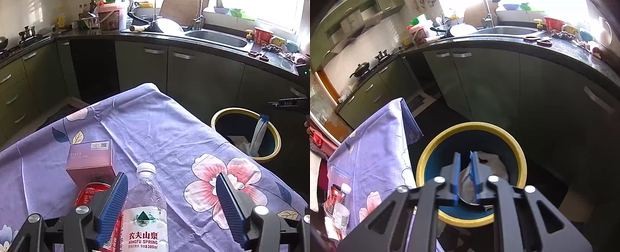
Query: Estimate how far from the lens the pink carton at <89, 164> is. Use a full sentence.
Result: The distance from the camera to the pink carton at <89, 164> is 24.7cm.
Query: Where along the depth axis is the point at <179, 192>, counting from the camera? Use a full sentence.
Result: From where the picture was taken, the point at <179, 192> is about 29.1cm away.
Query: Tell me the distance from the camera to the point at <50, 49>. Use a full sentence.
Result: In this image, the depth of the point at <50, 49> is roughly 140.2cm.
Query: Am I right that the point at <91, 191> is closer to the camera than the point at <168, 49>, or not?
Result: Yep.
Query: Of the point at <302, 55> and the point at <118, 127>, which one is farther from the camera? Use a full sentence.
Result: Checking the point at <118, 127> against the point at <302, 55>, the farther from the camera turns out to be the point at <302, 55>.
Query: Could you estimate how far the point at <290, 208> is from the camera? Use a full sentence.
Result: From where the picture was taken, the point at <290, 208> is about 23.5cm away.
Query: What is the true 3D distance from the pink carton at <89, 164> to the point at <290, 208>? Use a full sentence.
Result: A string stretched from the pink carton at <89, 164> to the point at <290, 208> would measure 37.6cm.
